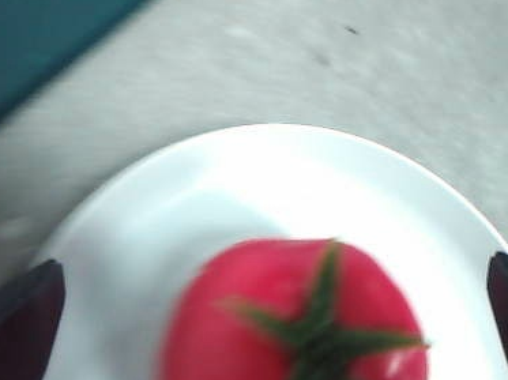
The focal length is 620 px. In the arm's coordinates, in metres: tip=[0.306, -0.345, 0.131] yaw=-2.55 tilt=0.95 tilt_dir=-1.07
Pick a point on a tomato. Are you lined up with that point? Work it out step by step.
Tomato: pixel (297, 356)
Spot straight below the gripper: (264, 328)
Offset right in the image: about 0.009 m
Offset up in the image: about -0.007 m
Image right, in the arm's axes = (cos(yaw), sin(yaw)) = (cos(-2.55), sin(-2.55)) = (-0.830, -0.558)
Image up, in the arm's axes = (-sin(yaw), cos(yaw)) = (0.558, -0.830)
Move = offset right * image right + offset up * image up = 0.009 * (-0.830, -0.558) + (-0.007) * (0.558, -0.830) = (-0.011, 0.001) m
Goal = tip + move = (0.306, -0.345) + (-0.011, 0.001) = (0.295, -0.344) m
Distance to move = sqrt((-0.011)^2 + 0.001^2) = 0.011 m
Lined up (within 0.02 m)? 0.011 < 0.02, so yes
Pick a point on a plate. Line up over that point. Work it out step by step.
Plate: pixel (146, 218)
Spot straight below the gripper: (264, 328)
Offset right in the image: about -0.038 m
Offset up in the image: about 0.053 m
Image right, in the arm's axes = (cos(yaw), sin(yaw)) = (cos(-2.55), sin(-2.55)) = (-0.830, -0.558)
Image up, in the arm's axes = (-sin(yaw), cos(yaw)) = (0.558, -0.830)
Move = offset right * image right + offset up * image up = -0.038 * (-0.830, -0.558) + 0.053 * (0.558, -0.830) = (0.061, -0.023) m
Goal = tip + move = (0.306, -0.345) + (0.061, -0.023) = (0.367, -0.368) m
Distance to move = sqrt(0.061^2 + (-0.023)^2) = 0.065 m
Lined up already (within 0.02 m)? 0.065 >= 0.02, so no
